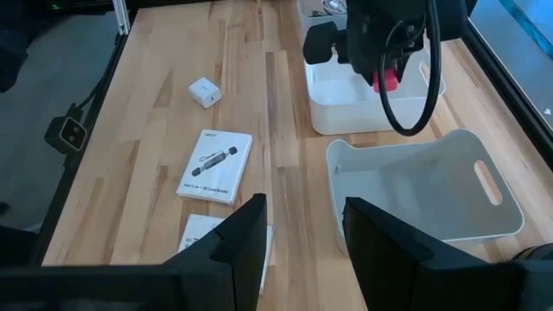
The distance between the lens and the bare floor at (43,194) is 55.1 inches.
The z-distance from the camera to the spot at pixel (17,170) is 58.7 inches.
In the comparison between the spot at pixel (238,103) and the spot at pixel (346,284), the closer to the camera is the spot at pixel (346,284).
